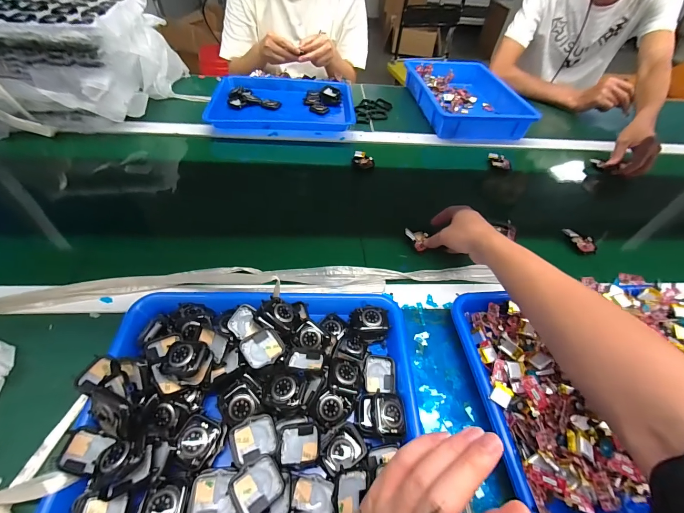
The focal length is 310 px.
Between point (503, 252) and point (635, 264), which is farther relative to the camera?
point (635, 264)

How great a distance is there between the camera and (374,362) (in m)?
0.363

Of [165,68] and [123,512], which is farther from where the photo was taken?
[165,68]

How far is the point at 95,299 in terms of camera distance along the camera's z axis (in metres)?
0.396

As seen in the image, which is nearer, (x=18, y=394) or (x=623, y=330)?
(x=623, y=330)

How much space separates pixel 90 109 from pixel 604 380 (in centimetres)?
85.1

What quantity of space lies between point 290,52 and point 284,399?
2.701 feet

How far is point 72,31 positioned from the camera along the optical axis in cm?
53.1

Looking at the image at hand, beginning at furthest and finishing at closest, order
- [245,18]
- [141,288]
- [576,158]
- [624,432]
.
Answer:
[576,158] → [245,18] → [141,288] → [624,432]

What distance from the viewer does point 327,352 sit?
361 mm

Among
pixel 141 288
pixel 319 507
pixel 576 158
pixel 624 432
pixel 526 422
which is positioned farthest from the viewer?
pixel 576 158

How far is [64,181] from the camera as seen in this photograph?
68.8cm

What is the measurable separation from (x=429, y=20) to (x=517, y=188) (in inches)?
61.67

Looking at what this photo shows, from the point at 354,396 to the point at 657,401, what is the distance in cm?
24.2

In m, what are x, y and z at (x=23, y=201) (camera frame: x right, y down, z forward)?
(-0.770, -0.134, 0.740)

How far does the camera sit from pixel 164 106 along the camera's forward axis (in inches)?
28.13

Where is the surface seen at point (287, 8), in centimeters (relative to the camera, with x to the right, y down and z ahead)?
(-15.5, -70.3, 86.5)

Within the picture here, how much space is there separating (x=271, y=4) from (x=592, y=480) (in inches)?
46.10

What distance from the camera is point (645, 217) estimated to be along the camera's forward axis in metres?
0.992

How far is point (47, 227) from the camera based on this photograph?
2.662ft

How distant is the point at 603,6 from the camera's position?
84.3 cm

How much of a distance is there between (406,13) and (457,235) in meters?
2.269

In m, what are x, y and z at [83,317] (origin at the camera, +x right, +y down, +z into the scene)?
(-0.324, 0.076, 0.383)
